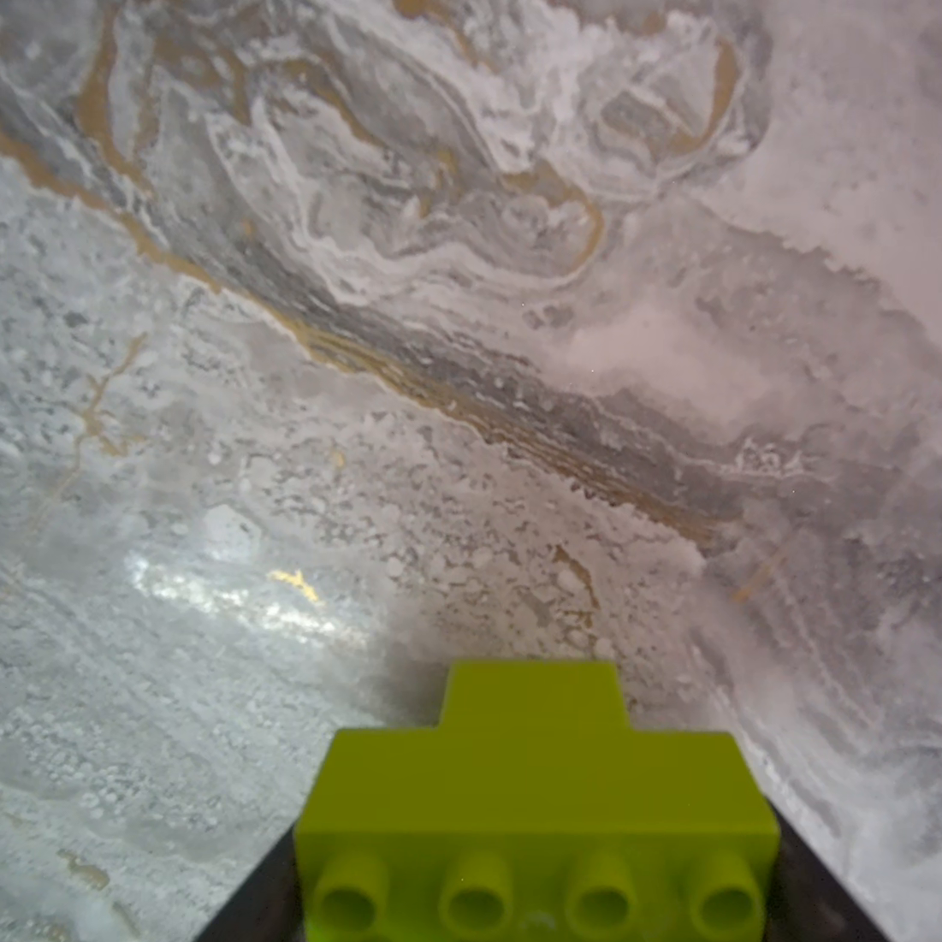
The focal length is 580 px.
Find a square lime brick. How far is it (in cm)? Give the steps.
Pixel: (536, 853)
Endpoints: (296, 844), (778, 841)
Span in pixels = sqrt((778 - 296)^2 + (844 - 841)^2) = 482 px
Physical span ≈ 6.0 cm
Depth = focal length * physical span / span in pixels = 580 * 6.0 / 482 = 7.2 cm
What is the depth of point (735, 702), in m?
0.116
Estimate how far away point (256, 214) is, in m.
0.089
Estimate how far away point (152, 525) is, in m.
0.103
